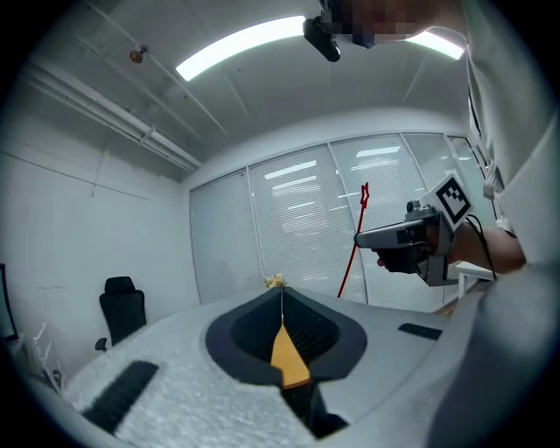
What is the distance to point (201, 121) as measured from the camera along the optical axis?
1783mm

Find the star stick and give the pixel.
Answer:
[348, 266]

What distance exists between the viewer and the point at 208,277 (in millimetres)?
1657

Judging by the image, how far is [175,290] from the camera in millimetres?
1458

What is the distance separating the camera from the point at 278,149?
5.312 feet

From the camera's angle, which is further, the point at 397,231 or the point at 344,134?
the point at 344,134

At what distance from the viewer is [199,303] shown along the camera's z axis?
164.8 cm

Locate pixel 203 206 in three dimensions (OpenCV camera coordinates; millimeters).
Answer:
(-1158, -273, 1816)

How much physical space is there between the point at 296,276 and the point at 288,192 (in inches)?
37.33

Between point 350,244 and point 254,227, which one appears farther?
point 254,227

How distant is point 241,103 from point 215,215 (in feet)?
5.51

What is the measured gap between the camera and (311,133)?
1.54m

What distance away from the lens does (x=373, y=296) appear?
1.14 m

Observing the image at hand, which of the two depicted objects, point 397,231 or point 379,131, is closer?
point 397,231

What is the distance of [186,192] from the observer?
6.311 ft

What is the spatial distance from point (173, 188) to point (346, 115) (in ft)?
9.69

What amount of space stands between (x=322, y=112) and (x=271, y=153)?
1.01m

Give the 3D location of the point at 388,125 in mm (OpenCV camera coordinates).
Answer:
(1526, -1401, 1292)
